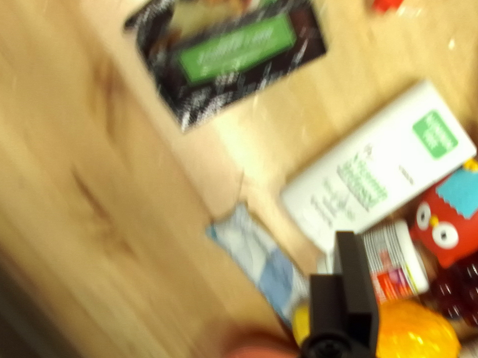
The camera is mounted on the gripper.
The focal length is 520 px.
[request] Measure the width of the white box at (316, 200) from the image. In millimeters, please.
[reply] 56
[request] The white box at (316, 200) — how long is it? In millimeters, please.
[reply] 115
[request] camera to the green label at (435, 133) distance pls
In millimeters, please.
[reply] 301
